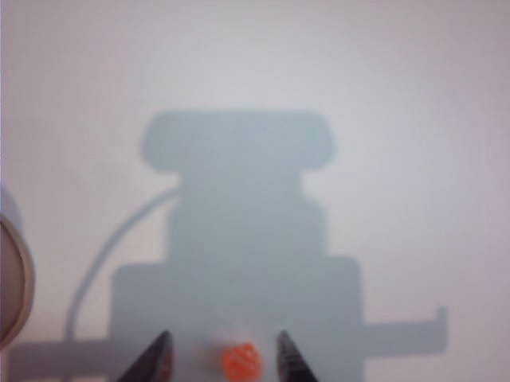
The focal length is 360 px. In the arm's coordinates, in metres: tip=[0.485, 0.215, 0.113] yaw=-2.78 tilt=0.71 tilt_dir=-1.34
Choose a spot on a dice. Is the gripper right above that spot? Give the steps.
Dice: at (240, 361)
Spot straight below the gripper: (224, 296)
Offset right in the picture ≈ 0.008 m
Offset up in the picture ≈ -0.025 m
Picture right, in the arm's axes = (cos(yaw), sin(yaw)) = (cos(-2.78), sin(-2.78)) = (-0.935, -0.354)
Picture up, in the arm's axes = (-sin(yaw), cos(yaw)) = (0.354, -0.935)
Move = offset right · picture right + offset up · picture up = 0.008 · (-0.935, -0.354) + (-0.025) · (0.354, -0.935) = (-0.016, 0.021) m
New position = tip + move = (0.485, 0.215) + (-0.016, 0.021) = (0.469, 0.236) m
Length of the move = √((-0.016)² + 0.021²) = 0.026 m
Lined up (within 0.02 m)? 0.026 ≥ 0.02, so no
